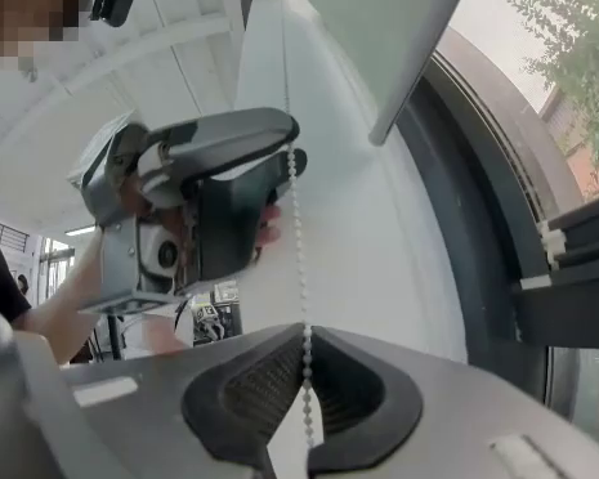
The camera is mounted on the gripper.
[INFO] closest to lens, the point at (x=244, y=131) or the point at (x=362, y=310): The point at (x=244, y=131).
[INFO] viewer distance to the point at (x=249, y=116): 10.0 cm.
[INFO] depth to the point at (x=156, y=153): 9.7 cm.
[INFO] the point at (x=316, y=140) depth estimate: 22.1 cm.
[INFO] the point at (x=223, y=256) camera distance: 13.7 cm.
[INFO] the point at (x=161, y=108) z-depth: 146.8 cm.
